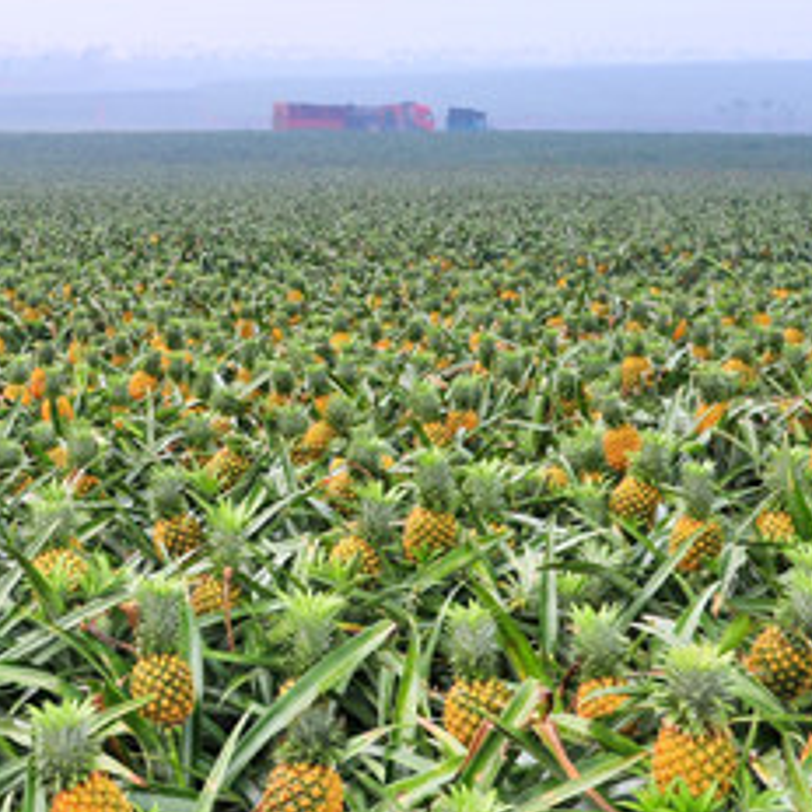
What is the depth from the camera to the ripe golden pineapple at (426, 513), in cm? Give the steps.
Edge pixels: (428, 450), (428, 561)
Physical size across the line of sight ≈ 28.7 cm
Apparent size = 561 - 450 = 111 px
Focal length ≈ 1150 px
Distance from the camera = focal length * physical size / apparent size = 1150 * 28.7 / 111 = 297.3 cm
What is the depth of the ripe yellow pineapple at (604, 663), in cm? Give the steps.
Edge pixels: (597, 606), (597, 719)
Physical size across the line of sight ≈ 21.3 cm
Apparent size = 719 - 606 = 113 px
Distance from the camera = focal length * physical size / apparent size = 1150 * 21.3 / 113 = 216.8 cm
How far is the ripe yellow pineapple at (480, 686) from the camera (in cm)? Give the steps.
Edge pixels: (473, 604), (471, 748)
Physical size across the line of sight ≈ 26.7 cm
Apparent size = sqrt((473 - 471)^2 + (748 - 604)^2) = 144 px
Distance from the camera = focal length * physical size / apparent size = 1150 * 26.7 / 144 = 213.2 cm
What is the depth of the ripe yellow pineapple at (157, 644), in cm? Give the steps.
Edge pixels: (162, 578), (160, 727)
Physical size across the line of sight ≈ 28.7 cm
Apparent size = sqrt((162 - 160)^2 + (727 - 578)^2) = 149 px
Distance from the camera = focal length * physical size / apparent size = 1150 * 28.7 / 149 = 221.5 cm
